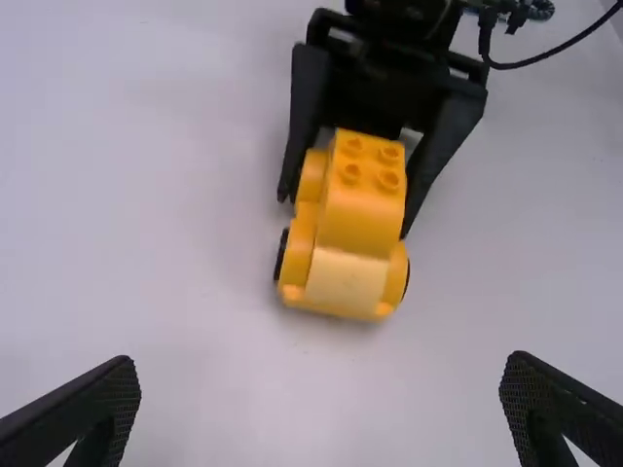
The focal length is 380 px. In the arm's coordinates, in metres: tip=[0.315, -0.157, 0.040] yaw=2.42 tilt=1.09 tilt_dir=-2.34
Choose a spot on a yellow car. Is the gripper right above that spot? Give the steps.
Yellow car: at (362, 208)
Where the gripper would land: (304, 430)
Gap right in the image ≈ 0.019 m
Gap up in the image ≈ 0.070 m
Image right, in the arm's axes = (cos(yaw), sin(yaw)) = (cos(2.42), sin(2.42)) = (-0.751, 0.661)
Image up, in the arm's axes = (-sin(yaw), cos(yaw)) = (-0.661, -0.751)
Move = gap right * image right + gap up * image up = 0.019 * (-0.751, 0.661) + 0.070 * (-0.661, -0.751) = (-0.061, -0.040) m
Goal = tip + move = (0.315, -0.157) + (-0.061, -0.040) = (0.254, -0.197) m
Length of the move = sqrt((-0.061)^2 + (-0.040)^2) = 0.073 m
Lined up (within 0.02 m)? 0.073 >= 0.02, so no
